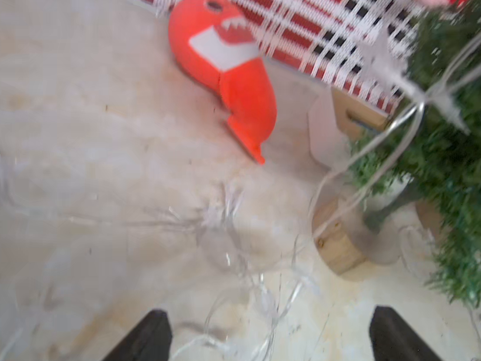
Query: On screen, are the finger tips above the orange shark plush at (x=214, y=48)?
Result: No.
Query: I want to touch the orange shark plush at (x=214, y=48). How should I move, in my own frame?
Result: 2.5 in left, 1.6 in up and 11.8 in forward in the hand's frame.
